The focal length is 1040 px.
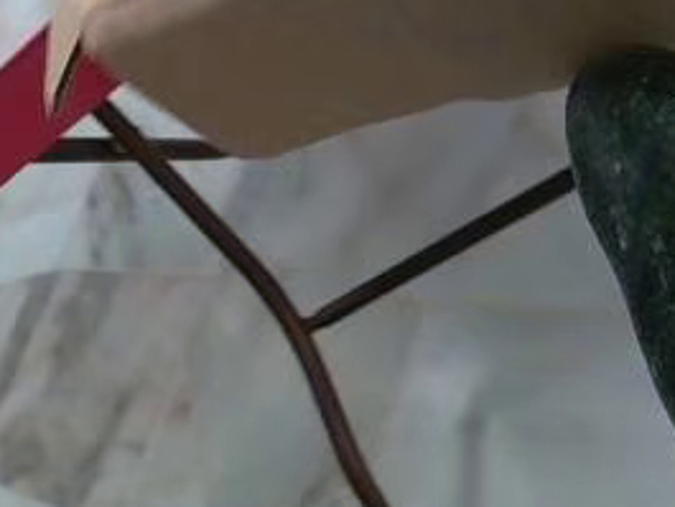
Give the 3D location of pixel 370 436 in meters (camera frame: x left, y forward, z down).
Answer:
(-0.026, 0.971, 0.165)

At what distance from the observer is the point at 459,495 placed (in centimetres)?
91.1

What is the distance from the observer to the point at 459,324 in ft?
3.107

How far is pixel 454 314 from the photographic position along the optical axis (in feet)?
3.127

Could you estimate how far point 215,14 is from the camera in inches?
3.52

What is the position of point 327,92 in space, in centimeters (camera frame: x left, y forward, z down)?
(0.1, 10.1, -1.6)

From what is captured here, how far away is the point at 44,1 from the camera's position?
0.564 ft

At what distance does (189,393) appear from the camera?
3.714ft

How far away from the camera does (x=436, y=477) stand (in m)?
0.925

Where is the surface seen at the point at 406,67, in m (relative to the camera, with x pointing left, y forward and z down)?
(-0.006, 0.097, -0.018)

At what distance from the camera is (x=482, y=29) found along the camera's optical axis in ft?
0.304

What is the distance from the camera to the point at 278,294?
860 millimetres
